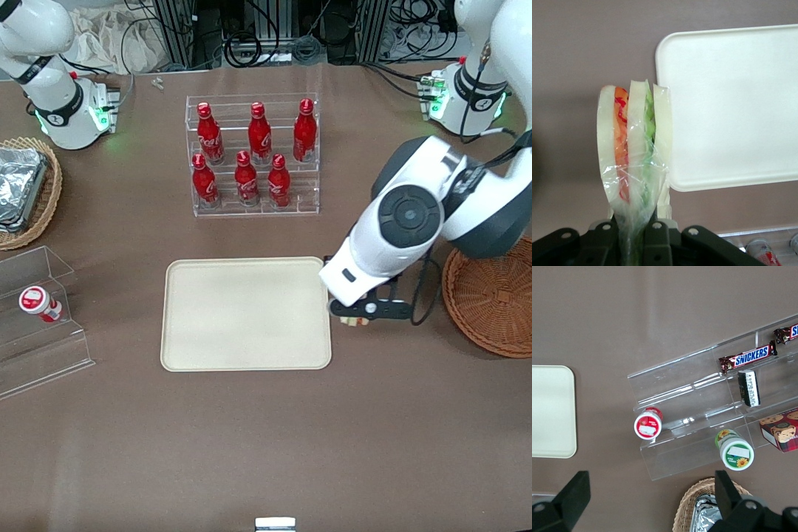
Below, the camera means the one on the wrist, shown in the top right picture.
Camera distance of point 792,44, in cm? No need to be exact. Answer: 34 cm
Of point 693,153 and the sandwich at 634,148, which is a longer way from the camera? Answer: point 693,153
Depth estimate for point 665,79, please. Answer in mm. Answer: 351 mm
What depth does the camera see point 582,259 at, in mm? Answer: 83 mm
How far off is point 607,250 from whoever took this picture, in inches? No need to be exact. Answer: 3 in
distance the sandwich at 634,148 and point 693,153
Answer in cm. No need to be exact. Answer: 27 cm
